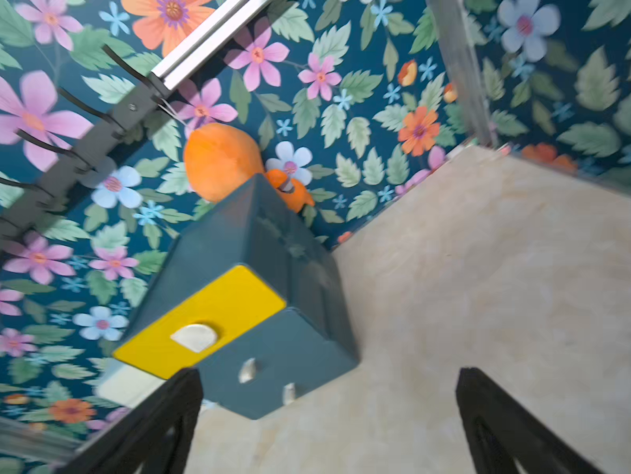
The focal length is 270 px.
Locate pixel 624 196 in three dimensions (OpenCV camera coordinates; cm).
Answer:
(35.6, -4.3, 28.8)

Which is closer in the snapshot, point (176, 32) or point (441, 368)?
point (441, 368)

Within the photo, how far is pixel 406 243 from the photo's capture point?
447 millimetres

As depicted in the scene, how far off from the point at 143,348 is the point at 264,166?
31.2cm

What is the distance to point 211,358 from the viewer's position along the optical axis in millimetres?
325

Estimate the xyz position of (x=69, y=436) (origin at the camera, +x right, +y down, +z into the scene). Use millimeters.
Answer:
(-639, 483, 724)

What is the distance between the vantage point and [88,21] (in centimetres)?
36.0

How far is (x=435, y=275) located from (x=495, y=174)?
19.8cm

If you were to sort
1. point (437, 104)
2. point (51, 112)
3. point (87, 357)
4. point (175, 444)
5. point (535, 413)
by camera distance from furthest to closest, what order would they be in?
point (87, 357), point (437, 104), point (51, 112), point (535, 413), point (175, 444)

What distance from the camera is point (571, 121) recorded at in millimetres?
364

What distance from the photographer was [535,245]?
317 mm

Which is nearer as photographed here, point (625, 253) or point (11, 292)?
point (625, 253)

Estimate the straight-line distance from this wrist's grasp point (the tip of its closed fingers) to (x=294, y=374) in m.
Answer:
0.292

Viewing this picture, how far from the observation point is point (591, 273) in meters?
0.265

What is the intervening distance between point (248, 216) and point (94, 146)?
10.84 inches

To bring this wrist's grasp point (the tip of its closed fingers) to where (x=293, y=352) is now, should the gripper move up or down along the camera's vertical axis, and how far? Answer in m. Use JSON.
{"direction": "down", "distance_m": 0.085}

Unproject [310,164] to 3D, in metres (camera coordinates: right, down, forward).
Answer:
(-0.007, -0.127, 0.495)

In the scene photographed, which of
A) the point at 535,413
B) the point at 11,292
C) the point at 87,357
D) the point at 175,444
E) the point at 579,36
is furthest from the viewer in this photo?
the point at 87,357

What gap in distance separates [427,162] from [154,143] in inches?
20.07

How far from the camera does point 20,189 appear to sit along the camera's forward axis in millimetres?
435

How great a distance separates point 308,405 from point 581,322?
1.076ft

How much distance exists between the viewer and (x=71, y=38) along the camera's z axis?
0.365 metres

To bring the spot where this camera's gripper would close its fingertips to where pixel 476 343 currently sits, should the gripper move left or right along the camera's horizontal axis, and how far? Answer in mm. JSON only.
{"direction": "right", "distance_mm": 177}

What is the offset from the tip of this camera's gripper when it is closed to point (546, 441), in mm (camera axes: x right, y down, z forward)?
(49, -5, -37)

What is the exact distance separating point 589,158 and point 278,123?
47.4 cm

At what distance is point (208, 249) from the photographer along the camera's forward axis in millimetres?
330

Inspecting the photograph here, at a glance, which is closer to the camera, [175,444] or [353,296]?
[175,444]
